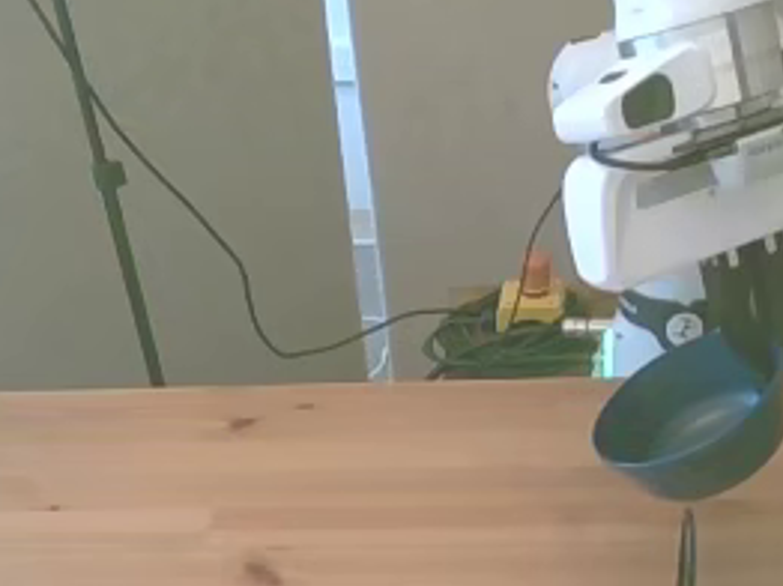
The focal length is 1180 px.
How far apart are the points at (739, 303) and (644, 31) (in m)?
0.163
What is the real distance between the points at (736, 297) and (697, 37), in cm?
14.9
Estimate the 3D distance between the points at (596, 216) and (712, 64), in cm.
9.8
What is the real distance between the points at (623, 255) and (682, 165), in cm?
6.1
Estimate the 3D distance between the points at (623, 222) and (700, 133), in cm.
6.8
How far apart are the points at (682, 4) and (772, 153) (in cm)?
10.5
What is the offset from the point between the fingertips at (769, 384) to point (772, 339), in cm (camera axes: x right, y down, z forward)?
-0.3, -2.5, -2.0
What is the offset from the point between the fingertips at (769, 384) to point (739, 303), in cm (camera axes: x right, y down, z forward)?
-2.5, -4.5, -3.4
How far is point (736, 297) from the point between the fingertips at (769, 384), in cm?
6.6
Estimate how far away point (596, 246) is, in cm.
63.9
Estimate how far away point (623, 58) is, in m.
0.649
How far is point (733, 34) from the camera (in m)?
0.614
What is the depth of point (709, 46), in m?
0.614
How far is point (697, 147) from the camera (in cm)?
64.8
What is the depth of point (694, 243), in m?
0.660
